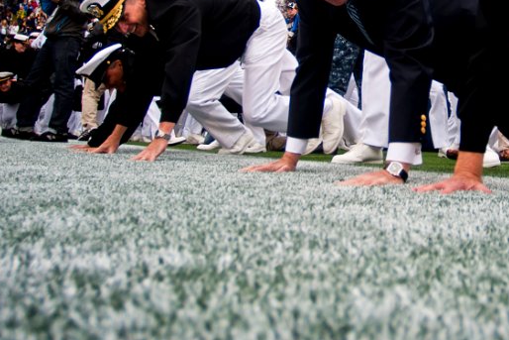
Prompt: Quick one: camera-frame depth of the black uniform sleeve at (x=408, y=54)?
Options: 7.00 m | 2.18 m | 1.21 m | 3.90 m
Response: 2.18 m

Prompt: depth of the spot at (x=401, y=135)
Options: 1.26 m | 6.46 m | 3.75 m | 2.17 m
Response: 2.17 m

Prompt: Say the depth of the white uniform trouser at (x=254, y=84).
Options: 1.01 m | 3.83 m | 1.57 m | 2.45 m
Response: 3.83 m

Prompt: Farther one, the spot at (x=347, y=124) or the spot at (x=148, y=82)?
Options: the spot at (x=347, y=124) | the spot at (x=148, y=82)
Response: the spot at (x=347, y=124)

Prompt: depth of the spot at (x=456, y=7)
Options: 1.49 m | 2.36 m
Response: 2.36 m

